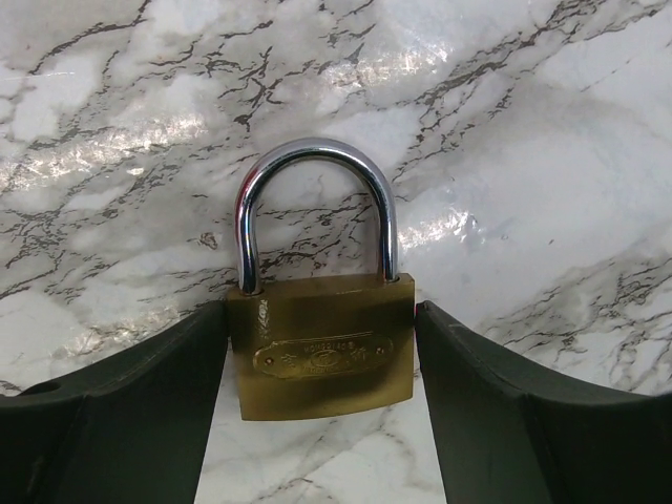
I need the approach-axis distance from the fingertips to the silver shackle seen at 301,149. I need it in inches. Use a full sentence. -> In the pointing direction, the distance still to close between the jaws and the silver shackle seen at 301,149 is 1.4 in.
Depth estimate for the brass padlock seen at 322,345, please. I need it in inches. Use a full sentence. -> From the lens, the brass padlock seen at 322,345 is about 5.7 in away.
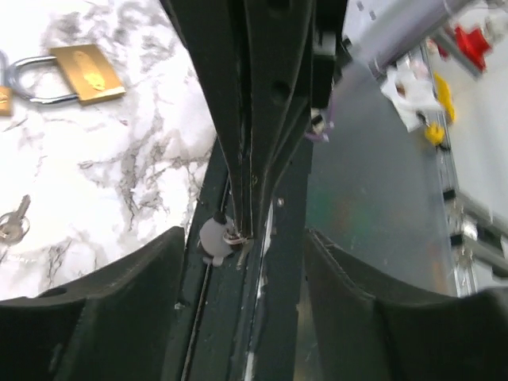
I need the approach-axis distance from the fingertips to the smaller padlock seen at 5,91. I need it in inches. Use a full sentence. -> In the pointing direction, the distance still to close between the jaws and the smaller padlock seen at 5,91 is 7.0 in.
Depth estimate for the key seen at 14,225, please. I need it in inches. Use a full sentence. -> From the lens, the key seen at 14,225 is about 10.4 in away.
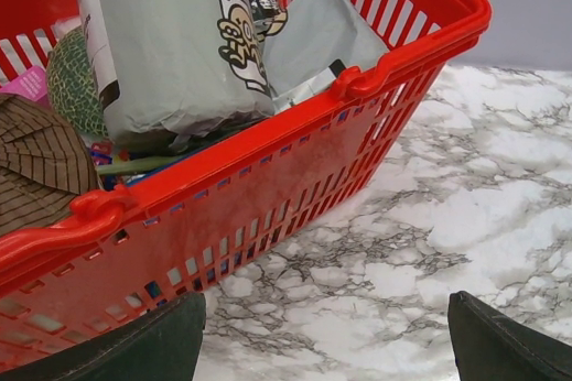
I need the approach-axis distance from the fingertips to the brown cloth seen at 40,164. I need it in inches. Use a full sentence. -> In the pointing direction, the distance still to close between the jaws and the brown cloth seen at 40,164 is 3.4 in.
